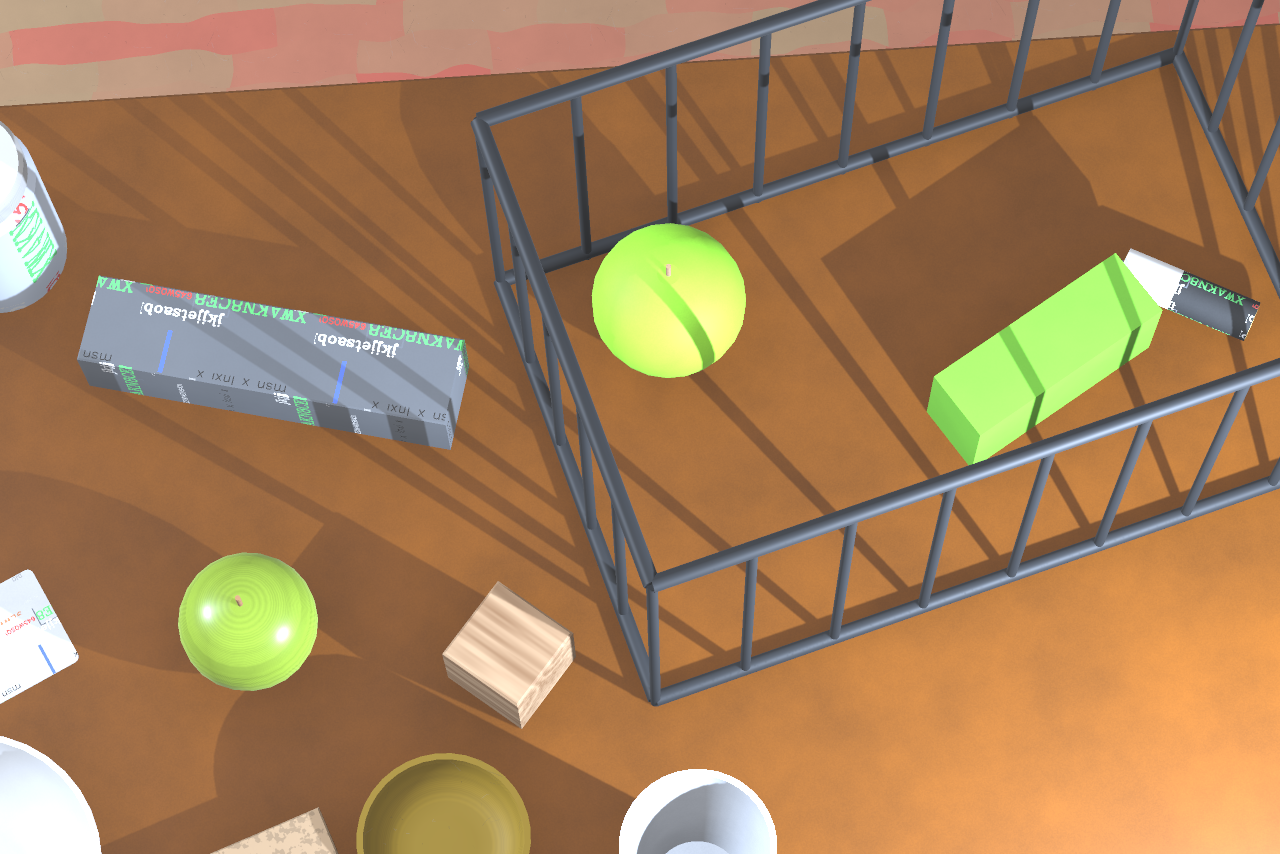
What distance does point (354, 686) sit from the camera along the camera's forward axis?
1.621 m

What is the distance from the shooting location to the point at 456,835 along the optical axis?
5.222ft

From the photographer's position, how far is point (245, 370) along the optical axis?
163.4cm

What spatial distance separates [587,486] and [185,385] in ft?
0.709

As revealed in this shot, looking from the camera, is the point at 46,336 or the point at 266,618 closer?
the point at 266,618

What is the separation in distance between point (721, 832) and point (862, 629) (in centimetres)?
12.5

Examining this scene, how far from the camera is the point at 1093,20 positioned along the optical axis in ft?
9.017

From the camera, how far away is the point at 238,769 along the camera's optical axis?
1.608 meters

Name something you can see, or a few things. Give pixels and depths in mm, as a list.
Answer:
- cube (509, 654): 1579 mm
- box (274, 362): 1635 mm

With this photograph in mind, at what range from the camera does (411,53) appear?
2.746 m

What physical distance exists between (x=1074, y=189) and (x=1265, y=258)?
10.2cm

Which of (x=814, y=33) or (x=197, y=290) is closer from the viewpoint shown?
(x=197, y=290)

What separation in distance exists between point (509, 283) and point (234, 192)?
0.151m

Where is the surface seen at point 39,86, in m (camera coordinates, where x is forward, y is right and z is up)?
(2.741, -0.492, 0.279)

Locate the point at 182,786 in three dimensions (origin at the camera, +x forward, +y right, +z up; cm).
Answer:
(160.5, -21.9, -17.2)

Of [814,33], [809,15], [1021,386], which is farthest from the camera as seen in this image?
[814,33]

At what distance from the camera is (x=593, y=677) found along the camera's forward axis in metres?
1.621

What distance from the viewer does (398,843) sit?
1590 millimetres
